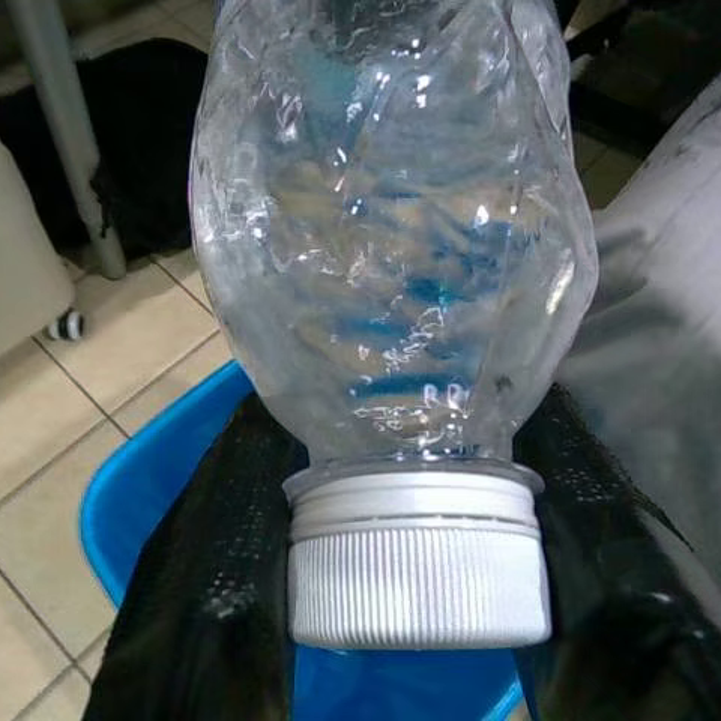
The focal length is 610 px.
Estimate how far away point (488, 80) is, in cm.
7.4
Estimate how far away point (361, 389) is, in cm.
6.9
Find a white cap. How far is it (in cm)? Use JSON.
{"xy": [410, 559], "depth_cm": 5.9}
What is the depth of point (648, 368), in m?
0.36
